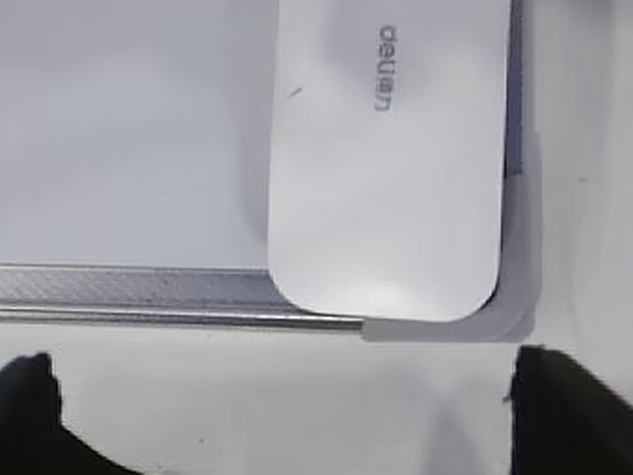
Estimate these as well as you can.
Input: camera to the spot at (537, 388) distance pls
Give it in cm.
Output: 11.0
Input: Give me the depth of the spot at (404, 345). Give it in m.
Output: 0.278
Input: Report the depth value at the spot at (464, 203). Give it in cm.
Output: 23.4
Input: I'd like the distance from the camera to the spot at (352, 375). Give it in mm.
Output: 280
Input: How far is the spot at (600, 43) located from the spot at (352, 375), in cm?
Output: 12.4
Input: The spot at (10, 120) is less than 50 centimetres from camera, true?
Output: Yes.
